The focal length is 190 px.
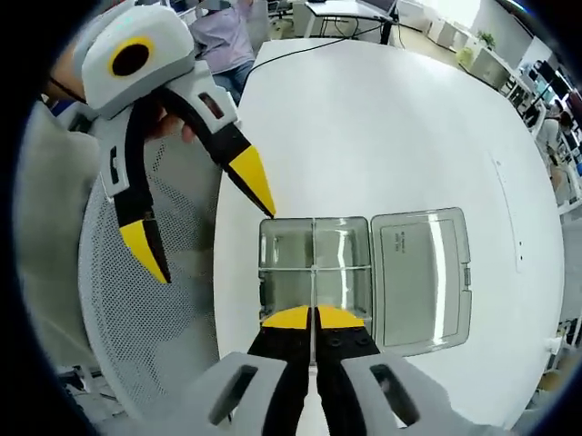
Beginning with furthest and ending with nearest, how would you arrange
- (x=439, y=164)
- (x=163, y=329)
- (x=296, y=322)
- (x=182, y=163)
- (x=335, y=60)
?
(x=335, y=60) → (x=439, y=164) → (x=182, y=163) → (x=163, y=329) → (x=296, y=322)

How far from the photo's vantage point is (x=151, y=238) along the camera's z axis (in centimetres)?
9.4

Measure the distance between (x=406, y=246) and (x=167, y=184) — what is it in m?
0.31

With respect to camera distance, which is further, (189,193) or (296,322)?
(189,193)

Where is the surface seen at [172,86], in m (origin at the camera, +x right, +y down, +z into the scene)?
(-0.091, -0.092, 0.082)

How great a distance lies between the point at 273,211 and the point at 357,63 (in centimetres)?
48.8

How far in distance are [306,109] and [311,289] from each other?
0.30m

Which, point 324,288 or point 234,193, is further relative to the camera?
point 234,193

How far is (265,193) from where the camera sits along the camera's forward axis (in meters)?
0.12

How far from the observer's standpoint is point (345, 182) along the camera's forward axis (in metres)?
0.26

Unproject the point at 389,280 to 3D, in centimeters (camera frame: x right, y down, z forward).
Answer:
(9.2, 6.5, 19.0)

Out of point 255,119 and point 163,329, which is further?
point 255,119

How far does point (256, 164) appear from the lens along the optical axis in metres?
0.12

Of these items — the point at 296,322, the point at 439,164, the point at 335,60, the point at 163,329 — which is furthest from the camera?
the point at 335,60

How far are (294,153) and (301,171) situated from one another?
3.3 cm

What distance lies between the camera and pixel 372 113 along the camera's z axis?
0.981 ft

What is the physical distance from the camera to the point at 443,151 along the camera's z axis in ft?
0.91

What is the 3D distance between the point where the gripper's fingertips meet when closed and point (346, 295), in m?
0.11

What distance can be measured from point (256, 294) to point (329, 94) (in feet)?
1.23

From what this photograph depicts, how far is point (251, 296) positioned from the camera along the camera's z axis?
0.743ft

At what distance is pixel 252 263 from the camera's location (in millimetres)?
238

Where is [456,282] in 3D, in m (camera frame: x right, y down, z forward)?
(0.170, 0.069, 0.160)

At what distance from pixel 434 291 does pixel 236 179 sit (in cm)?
22.3

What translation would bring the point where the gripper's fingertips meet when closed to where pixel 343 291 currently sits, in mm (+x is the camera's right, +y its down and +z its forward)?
(35, 31, 96)

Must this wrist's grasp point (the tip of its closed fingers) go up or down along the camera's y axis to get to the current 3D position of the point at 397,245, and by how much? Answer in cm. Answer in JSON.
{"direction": "up", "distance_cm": 2.8}

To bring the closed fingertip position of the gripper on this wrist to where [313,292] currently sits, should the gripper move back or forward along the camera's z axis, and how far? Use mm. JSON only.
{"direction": "forward", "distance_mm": 92}

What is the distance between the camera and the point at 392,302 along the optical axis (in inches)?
7.20
